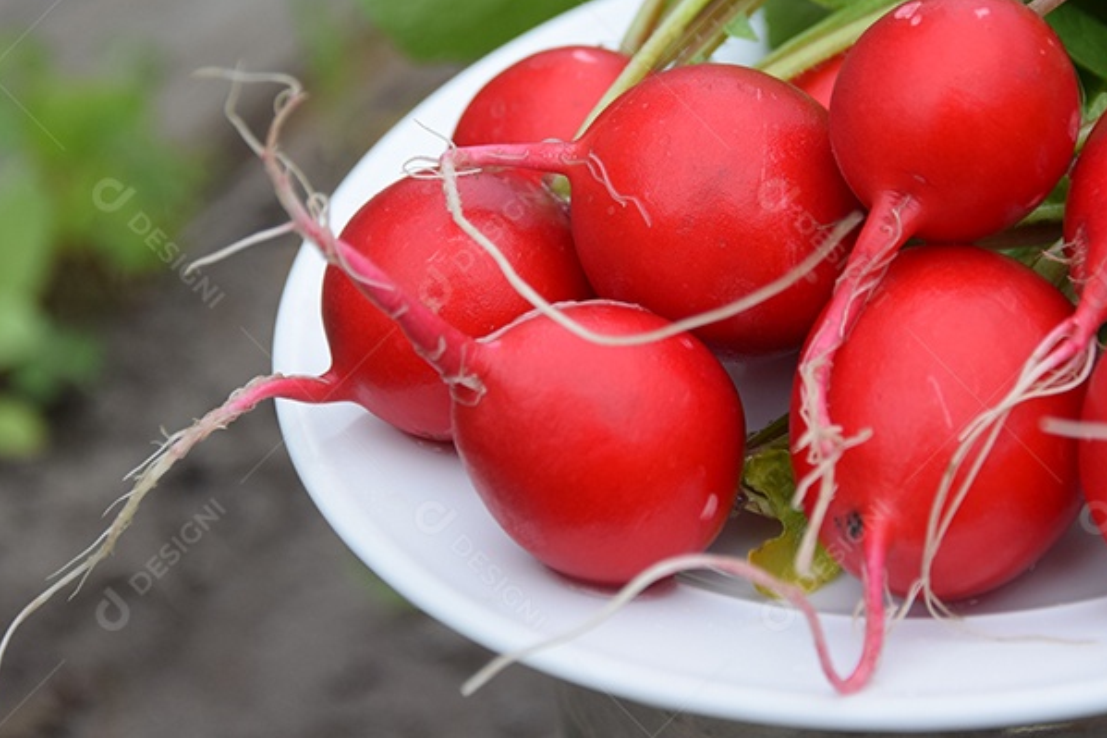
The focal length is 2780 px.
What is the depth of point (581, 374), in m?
0.334
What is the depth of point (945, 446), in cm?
32.3
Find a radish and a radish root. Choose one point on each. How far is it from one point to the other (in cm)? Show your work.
Radish: at (934, 152), depth ≈ 33.4 cm
Radish root: at (668, 572), depth ≈ 33.4 cm
Difference across the image ≈ 6.0 cm
Depth difference = 33.4 - 33.4 = 0.0 cm
Total distance = √(difference across the image² + depth difference²) = √(6.0² + 0.0²) = 6.0 cm
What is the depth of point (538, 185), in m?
0.374
